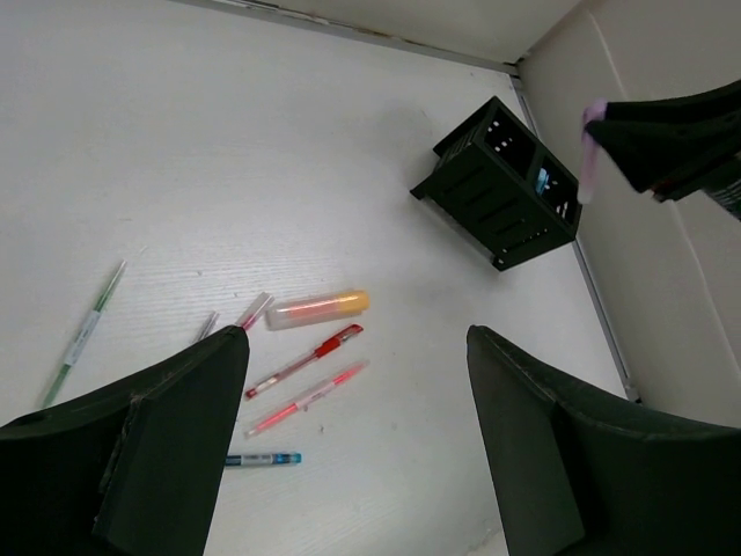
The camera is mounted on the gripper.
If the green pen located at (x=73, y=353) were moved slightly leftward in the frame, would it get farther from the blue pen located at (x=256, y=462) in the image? Yes.
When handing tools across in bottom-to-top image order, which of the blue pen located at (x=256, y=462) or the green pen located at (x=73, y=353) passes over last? The green pen.
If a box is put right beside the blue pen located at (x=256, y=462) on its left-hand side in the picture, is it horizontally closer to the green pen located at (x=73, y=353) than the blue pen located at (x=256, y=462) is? Yes.
